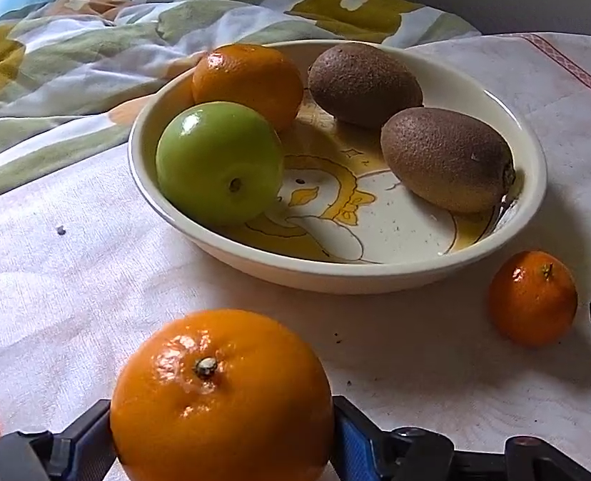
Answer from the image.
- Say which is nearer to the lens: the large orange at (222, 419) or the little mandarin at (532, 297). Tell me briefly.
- The large orange, it seems.
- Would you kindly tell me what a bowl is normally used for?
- Holding or serving food.
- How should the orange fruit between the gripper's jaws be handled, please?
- Please hold it with gentle, even pressure so that its skin isn't bruised or split.
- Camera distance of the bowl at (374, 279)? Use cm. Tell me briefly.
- The bowl at (374, 279) sits about 19 centimetres away.
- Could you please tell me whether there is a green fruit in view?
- Yes, there is.
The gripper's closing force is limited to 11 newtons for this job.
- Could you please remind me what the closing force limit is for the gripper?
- The gripper's closing force limit is 11 newtons.
